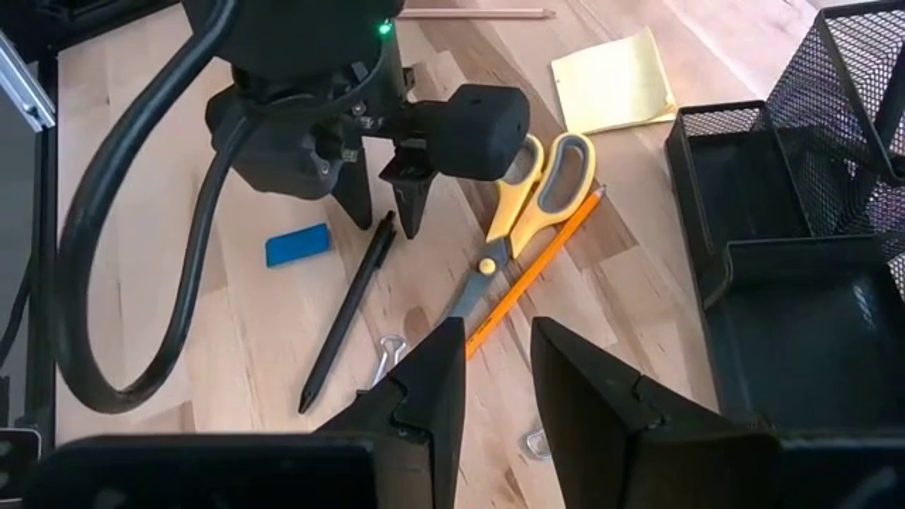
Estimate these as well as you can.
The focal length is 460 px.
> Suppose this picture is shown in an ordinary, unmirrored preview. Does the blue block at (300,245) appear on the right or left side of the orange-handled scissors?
Left
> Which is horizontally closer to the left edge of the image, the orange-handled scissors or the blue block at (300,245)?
The blue block
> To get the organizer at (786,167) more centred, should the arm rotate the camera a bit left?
No
